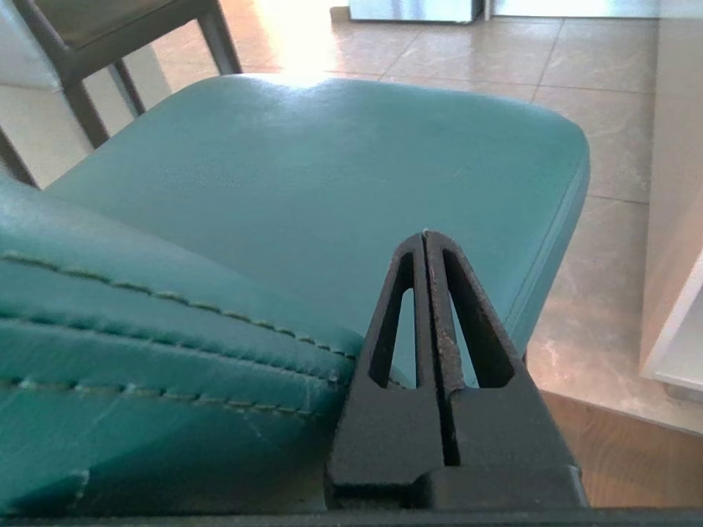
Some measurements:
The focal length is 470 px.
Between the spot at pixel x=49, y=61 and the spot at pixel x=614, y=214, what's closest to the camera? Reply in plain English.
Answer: The spot at pixel x=49, y=61 is in front.
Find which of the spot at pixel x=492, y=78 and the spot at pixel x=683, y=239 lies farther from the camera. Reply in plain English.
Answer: The spot at pixel x=492, y=78 is the farther one.
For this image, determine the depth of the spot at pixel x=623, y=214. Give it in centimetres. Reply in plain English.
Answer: Estimated at 112.2 centimetres.
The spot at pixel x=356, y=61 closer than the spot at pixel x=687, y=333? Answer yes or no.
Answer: No
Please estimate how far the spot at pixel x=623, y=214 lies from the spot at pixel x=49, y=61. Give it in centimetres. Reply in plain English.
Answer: About 119.8 centimetres, straight-line.
